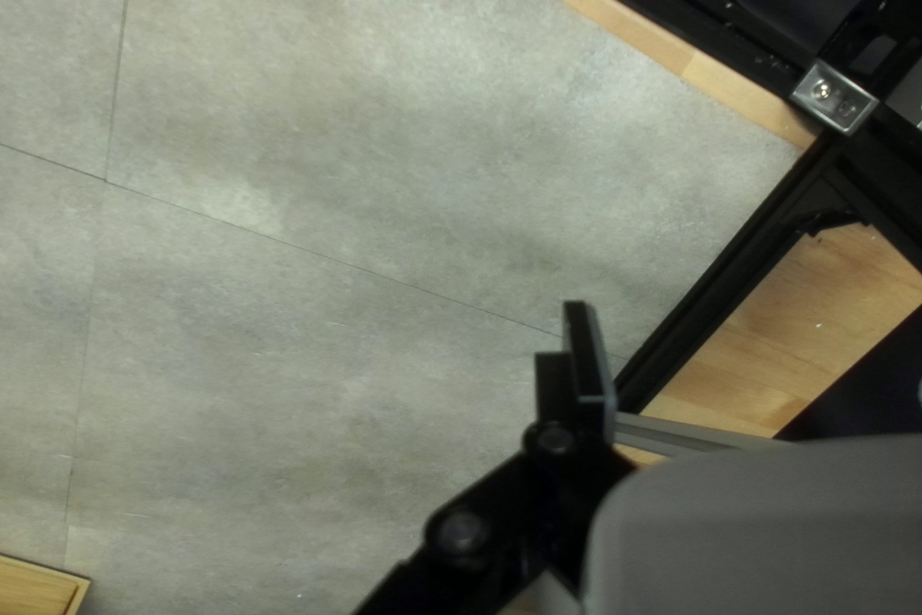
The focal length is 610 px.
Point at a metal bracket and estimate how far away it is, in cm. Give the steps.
Pixel: (828, 94)
Edge pixels: (803, 77), (865, 120)
Size in the image = √((865 − 803)² + (120 − 77)²) = 75 px
Actual size ≈ 3.5 cm
Distance from the camera = focal length × actual size ÷ size in the image = 610 × 3.5 ÷ 75 = 28.5 cm
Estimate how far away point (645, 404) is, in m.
0.41
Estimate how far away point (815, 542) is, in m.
0.07
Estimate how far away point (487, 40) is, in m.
0.27
